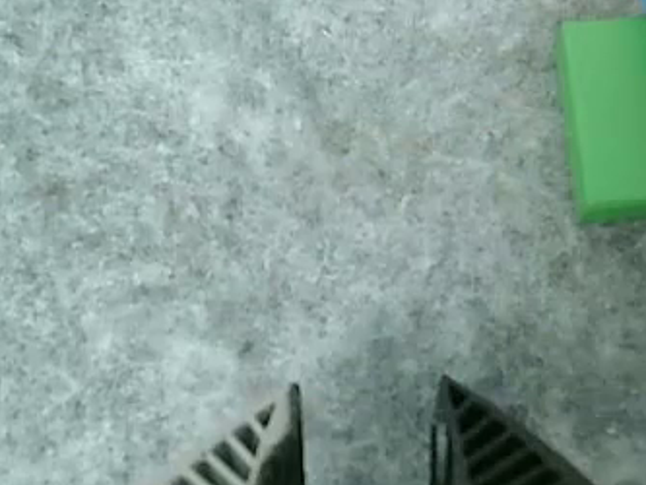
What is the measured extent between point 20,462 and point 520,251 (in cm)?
9.1

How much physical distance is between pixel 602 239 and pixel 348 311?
0.045 m

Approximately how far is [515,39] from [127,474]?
0.101 meters

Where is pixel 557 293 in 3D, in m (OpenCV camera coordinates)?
(0.039, 0.009, 0.144)

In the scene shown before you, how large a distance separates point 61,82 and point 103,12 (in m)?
0.016

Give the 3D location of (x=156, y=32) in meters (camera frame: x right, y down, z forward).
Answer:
(-0.031, -0.039, 0.170)

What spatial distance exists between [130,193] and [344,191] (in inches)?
1.51

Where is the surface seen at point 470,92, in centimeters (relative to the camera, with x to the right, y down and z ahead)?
(2.6, -2.7, 15.7)

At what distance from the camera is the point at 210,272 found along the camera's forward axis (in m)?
0.154

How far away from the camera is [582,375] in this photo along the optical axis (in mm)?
139

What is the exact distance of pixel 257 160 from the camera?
15.9 centimetres

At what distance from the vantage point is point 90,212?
16.1 centimetres

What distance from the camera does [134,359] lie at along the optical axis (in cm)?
15.1

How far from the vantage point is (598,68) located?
0.473 feet

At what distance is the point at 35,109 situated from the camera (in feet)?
0.554

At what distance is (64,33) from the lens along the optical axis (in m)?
0.173

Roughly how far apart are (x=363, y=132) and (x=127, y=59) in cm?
4.7

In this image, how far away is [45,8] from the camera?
175mm
